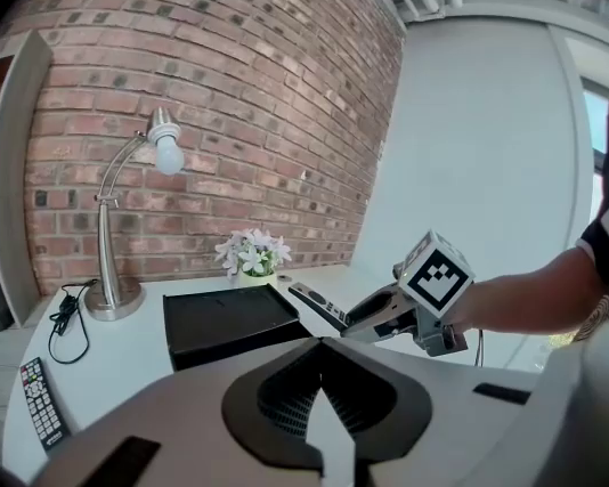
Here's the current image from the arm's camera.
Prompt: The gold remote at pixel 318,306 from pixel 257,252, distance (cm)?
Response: roughly 22.7 centimeters

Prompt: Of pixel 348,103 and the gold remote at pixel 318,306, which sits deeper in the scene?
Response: pixel 348,103

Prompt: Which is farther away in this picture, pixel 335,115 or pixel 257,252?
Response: pixel 335,115

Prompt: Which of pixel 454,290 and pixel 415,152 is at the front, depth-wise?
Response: pixel 454,290

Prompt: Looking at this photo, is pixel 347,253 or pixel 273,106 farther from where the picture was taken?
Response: pixel 347,253

